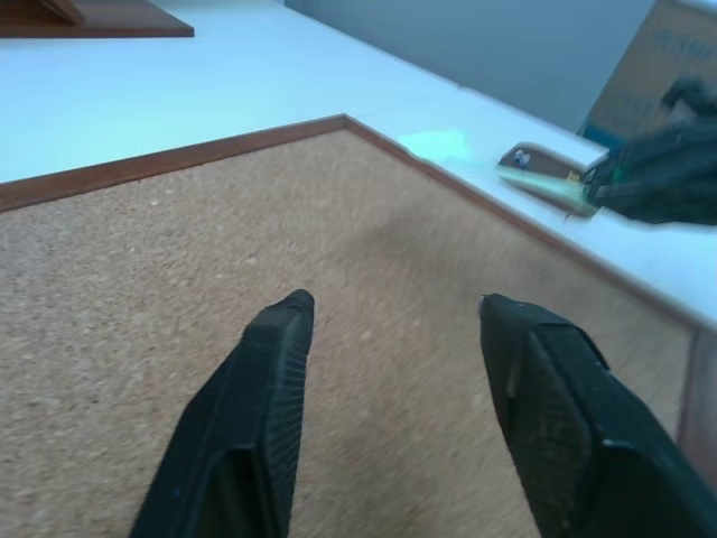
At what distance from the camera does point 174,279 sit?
17.5 centimetres

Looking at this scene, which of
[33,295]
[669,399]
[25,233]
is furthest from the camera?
[669,399]

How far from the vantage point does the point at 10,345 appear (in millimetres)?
137

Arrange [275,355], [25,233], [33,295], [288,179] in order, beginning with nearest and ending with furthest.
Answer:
[275,355], [33,295], [25,233], [288,179]

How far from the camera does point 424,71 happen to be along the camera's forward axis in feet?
1.929

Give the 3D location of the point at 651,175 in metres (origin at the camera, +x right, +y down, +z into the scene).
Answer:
(0.092, -0.032, 0.136)

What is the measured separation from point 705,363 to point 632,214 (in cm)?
14.2

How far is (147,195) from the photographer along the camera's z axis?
21.2 centimetres

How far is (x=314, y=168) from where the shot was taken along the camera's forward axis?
0.276 metres

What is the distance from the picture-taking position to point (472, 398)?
16.9 centimetres

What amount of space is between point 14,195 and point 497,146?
388 millimetres

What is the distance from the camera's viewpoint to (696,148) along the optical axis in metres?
0.135

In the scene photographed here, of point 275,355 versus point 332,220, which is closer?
point 275,355

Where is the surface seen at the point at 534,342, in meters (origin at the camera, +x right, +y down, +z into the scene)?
(0.029, 0.011, 0.073)

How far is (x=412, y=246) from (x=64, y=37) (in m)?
0.342

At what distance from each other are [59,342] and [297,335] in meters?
0.101

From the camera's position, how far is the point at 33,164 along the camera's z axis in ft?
0.715

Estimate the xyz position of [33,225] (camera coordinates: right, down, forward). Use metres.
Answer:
(-0.133, -0.021, 0.177)

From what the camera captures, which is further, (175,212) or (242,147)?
(242,147)

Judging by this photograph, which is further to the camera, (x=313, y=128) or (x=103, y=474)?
(x=313, y=128)

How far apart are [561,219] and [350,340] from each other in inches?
9.45

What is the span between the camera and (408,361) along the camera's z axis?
6.91 inches

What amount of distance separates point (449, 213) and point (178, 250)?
16.4 centimetres
